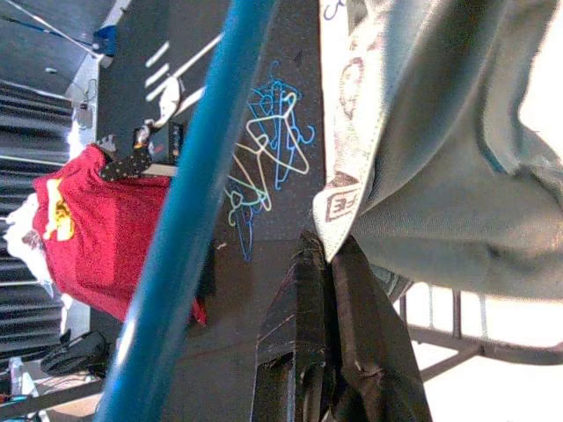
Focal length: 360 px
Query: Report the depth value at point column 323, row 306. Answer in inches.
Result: Around 2.8 in.
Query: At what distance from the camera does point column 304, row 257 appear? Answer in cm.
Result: I'd estimate 8.3 cm.
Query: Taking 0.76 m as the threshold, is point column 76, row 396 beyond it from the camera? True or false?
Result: false
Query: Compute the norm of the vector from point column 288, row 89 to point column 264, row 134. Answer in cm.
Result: About 17.5 cm apart.
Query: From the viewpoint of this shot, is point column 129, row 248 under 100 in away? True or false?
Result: true
